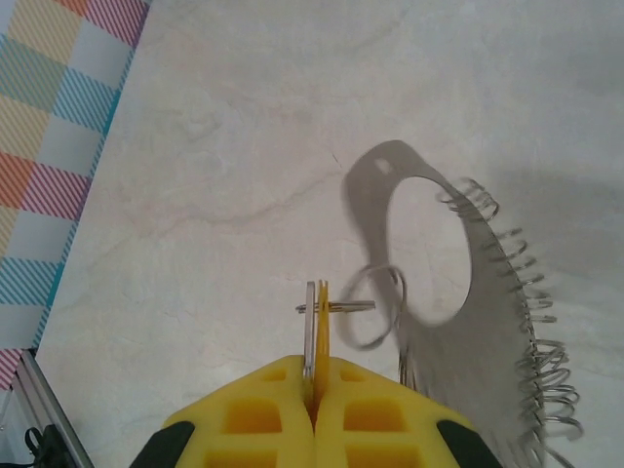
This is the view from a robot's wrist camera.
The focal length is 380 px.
[request] Measure the flat grey tag near (390, 184) to point (183, 147), straight line. I need it in cm. Roughly is fine.
[reply] 31 cm
[request] Need to know the nearer one: point (45, 38) or the flat grey tag near (390, 184).
[reply] The flat grey tag near (390, 184)
[request] Quick one: depth of point (31, 135)? I need it in cm. Roughly is fine.
[reply] 64 cm
